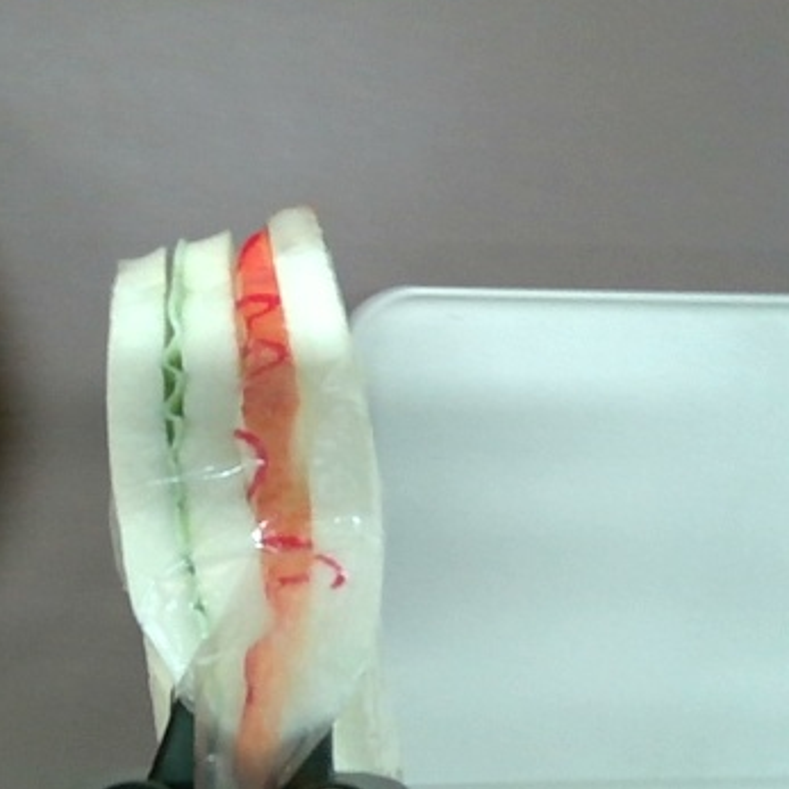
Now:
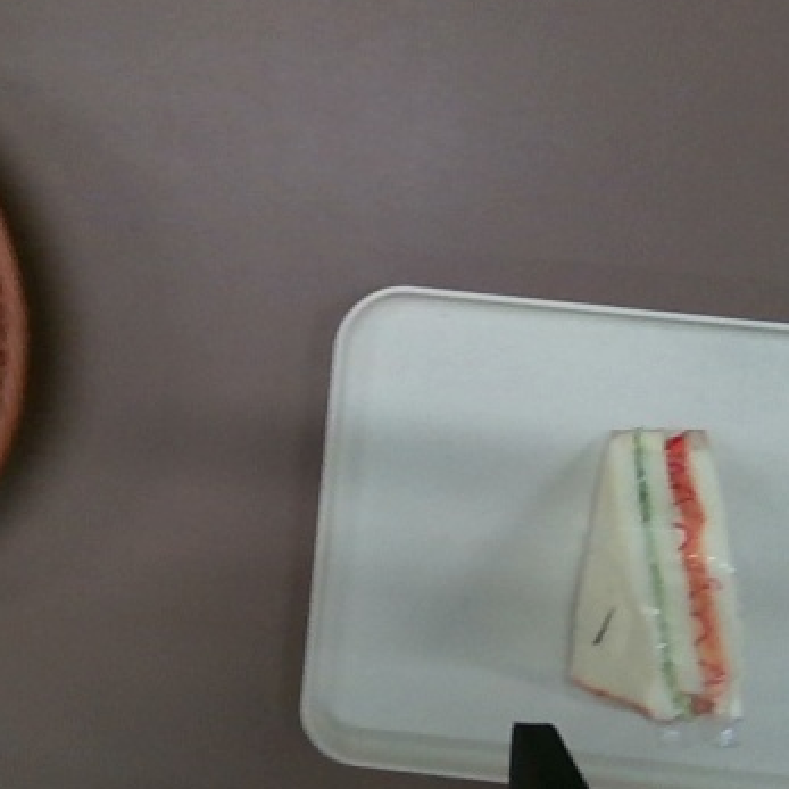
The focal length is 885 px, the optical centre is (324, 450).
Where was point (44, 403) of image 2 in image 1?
out of view
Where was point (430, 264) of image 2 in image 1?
[436, 259]
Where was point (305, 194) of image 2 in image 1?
[286, 188]
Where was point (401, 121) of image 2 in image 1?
[391, 96]
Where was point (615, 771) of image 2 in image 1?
out of view
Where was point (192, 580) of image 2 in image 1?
hidden
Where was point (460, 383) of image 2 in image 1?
[479, 391]
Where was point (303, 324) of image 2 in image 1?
hidden
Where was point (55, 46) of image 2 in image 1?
out of view
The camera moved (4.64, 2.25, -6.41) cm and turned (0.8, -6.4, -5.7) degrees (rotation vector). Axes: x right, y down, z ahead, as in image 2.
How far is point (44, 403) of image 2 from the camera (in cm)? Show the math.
Same point in image 1: out of view, so can't triangulate
Depth by eye ≈ 47.3 cm
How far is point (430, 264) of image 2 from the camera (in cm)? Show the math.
Same point in image 1: (436, 259)
Lens distortion: small
Corrected for the turn = (436, 259) rotated by (-0.8, 6.4, 5.7) degrees = (556, 285)
Parallax in x = 556 - 430 = 126 px
Pixels from centre = 556 - 324 = 232 px
Depth = (focal length · move right - pixels from centre · move ahead) / parallax = (885 · 4.64 - 232 · (-6.41)) / 126 = (4106.4 - (-1487.12)) / 126 = 5593.52 / 126 = 44.4 cm
